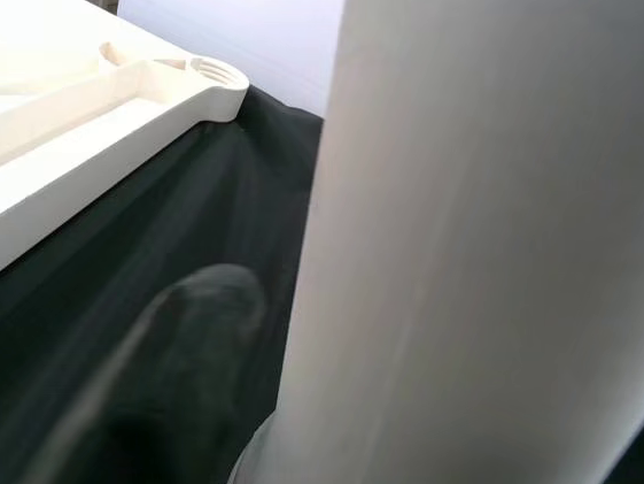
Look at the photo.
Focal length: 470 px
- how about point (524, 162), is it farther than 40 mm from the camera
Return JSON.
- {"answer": true}
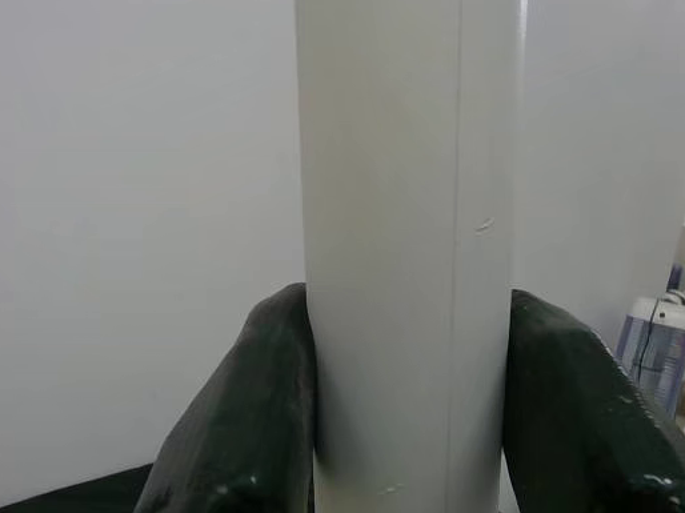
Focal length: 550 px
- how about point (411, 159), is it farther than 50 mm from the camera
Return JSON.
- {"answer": true}
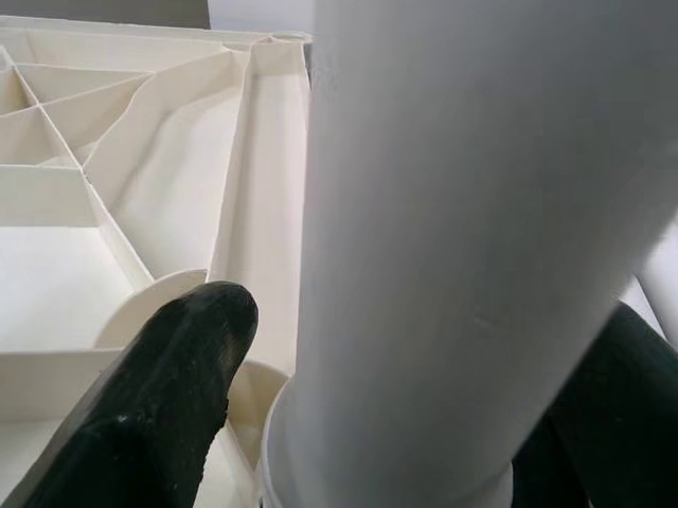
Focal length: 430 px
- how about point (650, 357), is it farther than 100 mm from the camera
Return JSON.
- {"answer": false}
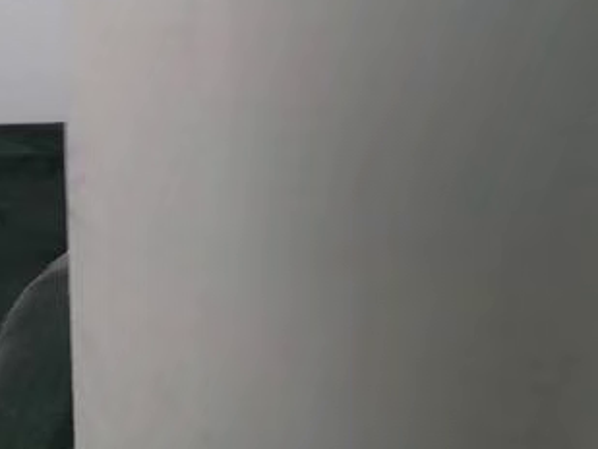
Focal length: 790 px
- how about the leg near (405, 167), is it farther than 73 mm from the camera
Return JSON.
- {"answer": false}
